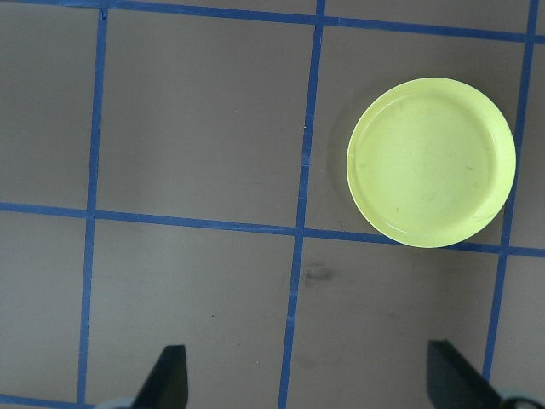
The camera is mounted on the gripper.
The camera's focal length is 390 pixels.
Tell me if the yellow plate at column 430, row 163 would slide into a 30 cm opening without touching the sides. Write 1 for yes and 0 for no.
1

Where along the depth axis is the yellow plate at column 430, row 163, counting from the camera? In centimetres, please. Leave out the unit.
44.6

